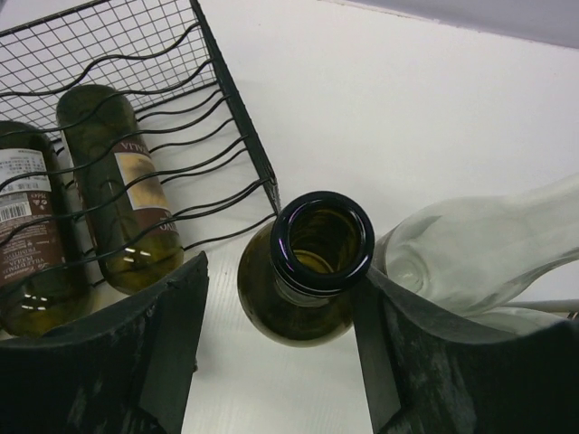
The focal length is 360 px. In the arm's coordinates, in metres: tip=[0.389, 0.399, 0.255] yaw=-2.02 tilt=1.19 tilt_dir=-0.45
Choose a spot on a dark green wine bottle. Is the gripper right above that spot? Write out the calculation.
Dark green wine bottle: pixel (55, 297)
Spot straight below the gripper: (277, 265)
Offset right in the picture ≈ -0.197 m
Offset up in the picture ≈ 0.003 m
Picture right, in the arm's axes = (cos(yaw), sin(yaw)) = (cos(-2.02), sin(-2.02)) = (-0.434, -0.901)
Picture up, in the arm's axes = (-sin(yaw), cos(yaw)) = (0.901, -0.434)
Move = offset right · picture right + offset up · picture up = -0.197 · (-0.434, -0.901) + 0.003 · (0.901, -0.434) = (0.088, 0.176) m
Target = tip + move = (0.389, 0.399) + (0.088, 0.176) = (0.477, 0.575) m
Length of the move = √(0.088² + 0.176²) = 0.197 m
Lined up (within 0.02 m)? 0.197 ≥ 0.02, so no
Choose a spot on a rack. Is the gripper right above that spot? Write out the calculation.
Rack: pixel (133, 44)
Spot straight below the gripper: (277, 265)
Offset right in the picture ≈ -0.192 m
Offset up in the picture ≈ 0.323 m
Picture right, in the arm's axes = (cos(yaw), sin(yaw)) = (cos(-2.02), sin(-2.02)) = (-0.434, -0.901)
Picture up, in the arm's axes = (-sin(yaw), cos(yaw)) = (0.901, -0.434)
Move = offset right · picture right + offset up · picture up = -0.192 · (-0.434, -0.901) + 0.323 · (0.901, -0.434) = (0.374, 0.033) m
Target = tip + move = (0.389, 0.399) + (0.374, 0.033) = (0.763, 0.432) m
Length of the move = √(0.374² + 0.033²) = 0.375 m
Lined up (within 0.02 m)? 0.375 ≥ 0.02, so no
